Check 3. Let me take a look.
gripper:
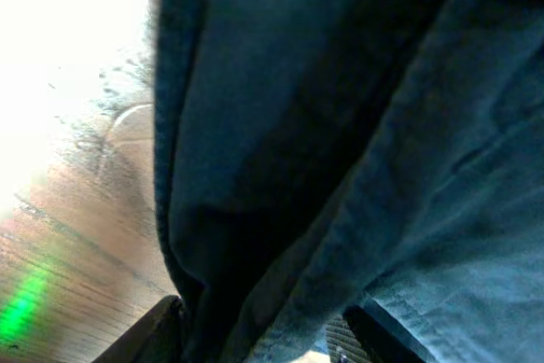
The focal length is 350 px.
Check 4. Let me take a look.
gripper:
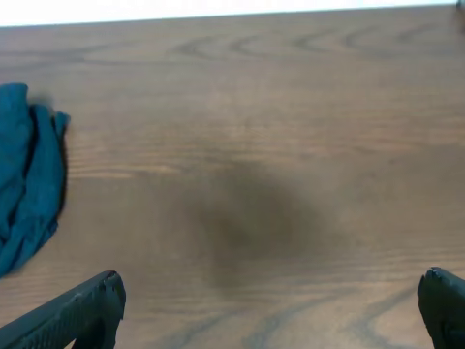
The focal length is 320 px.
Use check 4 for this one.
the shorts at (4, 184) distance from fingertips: 40.9 cm
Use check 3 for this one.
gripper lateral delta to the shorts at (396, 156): right: 3.2 cm
